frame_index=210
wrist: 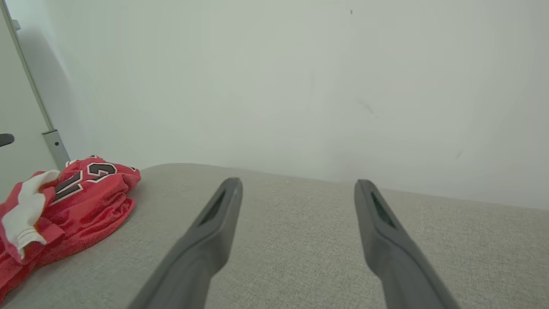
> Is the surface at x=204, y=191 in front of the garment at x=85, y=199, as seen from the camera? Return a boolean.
false
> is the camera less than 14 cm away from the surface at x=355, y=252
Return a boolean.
false
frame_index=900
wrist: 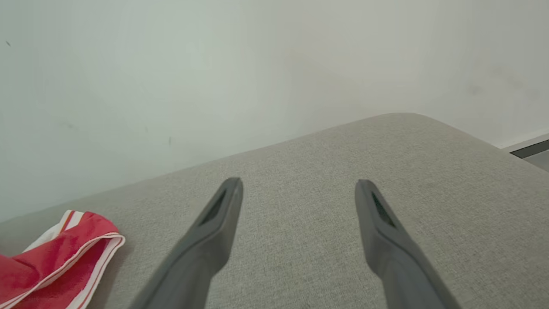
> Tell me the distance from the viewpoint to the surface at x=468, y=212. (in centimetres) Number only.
24.1
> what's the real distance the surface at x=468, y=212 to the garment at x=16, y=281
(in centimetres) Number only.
38.5
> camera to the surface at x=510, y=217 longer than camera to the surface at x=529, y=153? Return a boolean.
false
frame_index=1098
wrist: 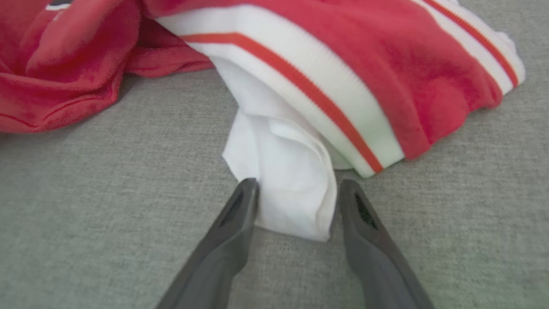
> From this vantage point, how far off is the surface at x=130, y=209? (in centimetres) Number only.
11.4
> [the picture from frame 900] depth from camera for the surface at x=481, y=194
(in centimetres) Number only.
25.8
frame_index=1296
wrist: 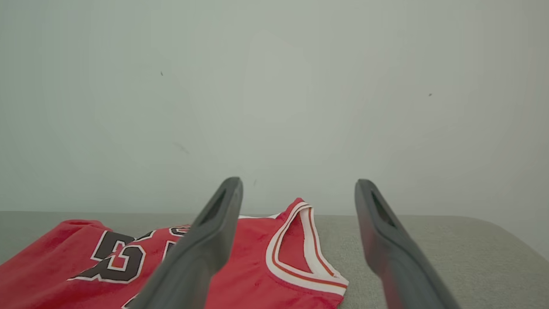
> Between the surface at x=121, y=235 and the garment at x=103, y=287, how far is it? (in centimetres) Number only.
6.9
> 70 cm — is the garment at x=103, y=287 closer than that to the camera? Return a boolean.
true
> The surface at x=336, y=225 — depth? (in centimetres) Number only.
45.3
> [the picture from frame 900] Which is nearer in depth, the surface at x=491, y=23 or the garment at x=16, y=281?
garment at x=16, y=281
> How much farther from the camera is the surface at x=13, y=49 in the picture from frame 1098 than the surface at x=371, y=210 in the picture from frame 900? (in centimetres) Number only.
7.1
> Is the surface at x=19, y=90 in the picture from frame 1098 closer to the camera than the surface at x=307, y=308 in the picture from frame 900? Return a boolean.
true
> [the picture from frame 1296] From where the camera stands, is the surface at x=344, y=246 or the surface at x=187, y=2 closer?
surface at x=344, y=246
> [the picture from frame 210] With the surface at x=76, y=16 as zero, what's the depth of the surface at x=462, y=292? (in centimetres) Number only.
-65.1
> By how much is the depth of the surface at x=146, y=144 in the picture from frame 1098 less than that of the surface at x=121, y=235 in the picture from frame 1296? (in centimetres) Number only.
23.5
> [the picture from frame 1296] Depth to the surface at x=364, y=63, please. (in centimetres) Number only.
55.1
